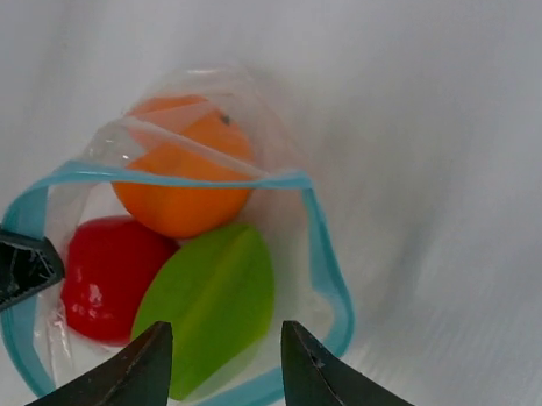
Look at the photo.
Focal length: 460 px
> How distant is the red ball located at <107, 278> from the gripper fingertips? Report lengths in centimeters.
~11.3 centimetres.
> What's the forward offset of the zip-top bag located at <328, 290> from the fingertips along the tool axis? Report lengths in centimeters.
~7.0 centimetres.
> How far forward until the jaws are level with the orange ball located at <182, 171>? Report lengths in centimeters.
~9.1 centimetres.
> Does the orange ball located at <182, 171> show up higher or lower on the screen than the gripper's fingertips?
Higher.
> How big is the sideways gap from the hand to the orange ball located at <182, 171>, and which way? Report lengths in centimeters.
Left by 2.2 centimetres.
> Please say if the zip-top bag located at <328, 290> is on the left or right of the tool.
Right.
